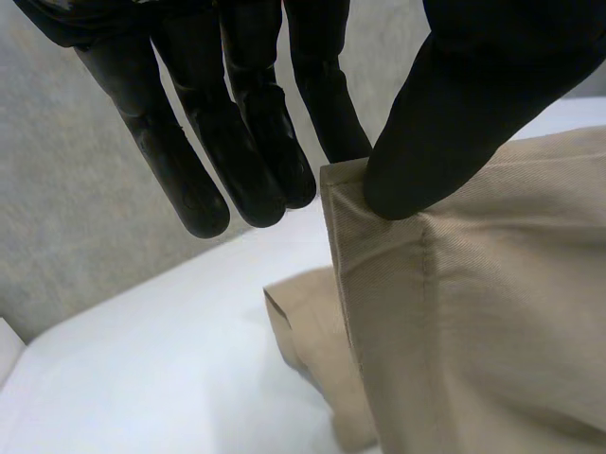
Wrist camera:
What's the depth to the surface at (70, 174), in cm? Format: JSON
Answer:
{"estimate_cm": 63.6}
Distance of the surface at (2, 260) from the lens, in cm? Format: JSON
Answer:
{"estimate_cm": 63.3}
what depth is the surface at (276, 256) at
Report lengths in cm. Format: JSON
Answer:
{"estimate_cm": 61.9}
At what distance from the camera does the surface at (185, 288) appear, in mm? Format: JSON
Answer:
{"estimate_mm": 629}
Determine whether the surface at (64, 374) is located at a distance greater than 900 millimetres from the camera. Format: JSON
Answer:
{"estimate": false}
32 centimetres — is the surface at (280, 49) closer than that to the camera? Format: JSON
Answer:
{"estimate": false}
